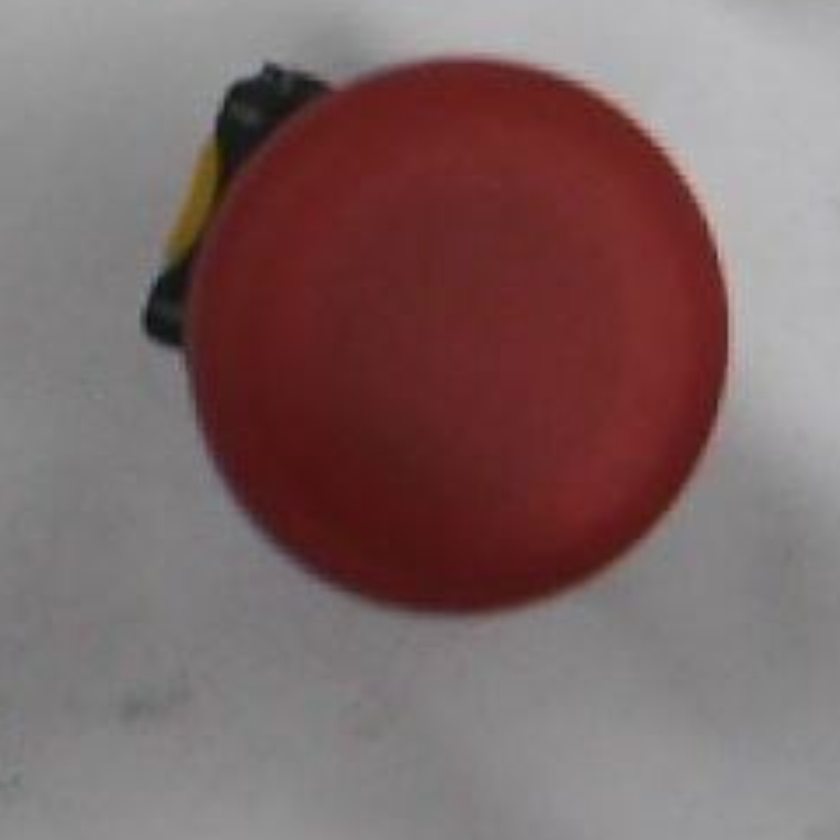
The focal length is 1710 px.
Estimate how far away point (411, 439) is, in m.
0.12
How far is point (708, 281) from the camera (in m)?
0.12
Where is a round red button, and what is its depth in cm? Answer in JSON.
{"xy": [460, 309], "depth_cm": 11.8}
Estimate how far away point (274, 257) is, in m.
0.12
